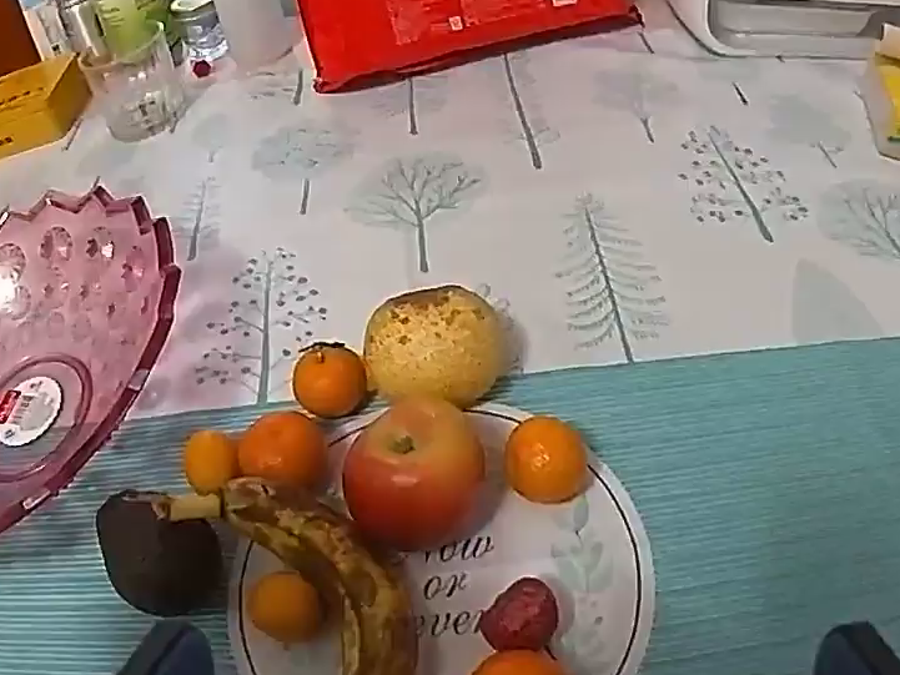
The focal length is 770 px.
1. Give me the depth of the red apple near (417, 461). Give it in millimeters.
328 mm.
2. The red apple near (417, 461) — how wide is it in reality? Give it in millimeters.
60 mm.
3. Estimate how far from the lens the pink plastic bowl is. Give it in millimeters.
445 mm.
